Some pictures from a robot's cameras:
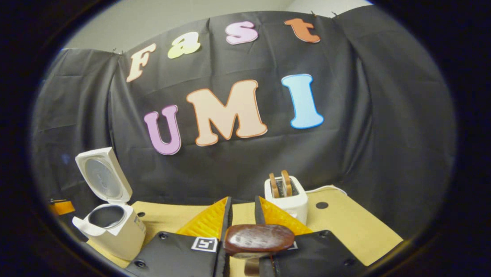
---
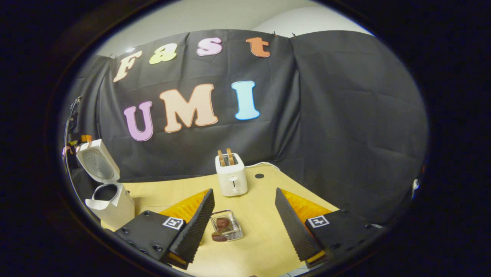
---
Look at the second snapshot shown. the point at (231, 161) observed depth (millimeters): 559
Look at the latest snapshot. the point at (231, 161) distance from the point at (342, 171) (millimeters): 742
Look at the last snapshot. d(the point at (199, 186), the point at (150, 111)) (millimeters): 648
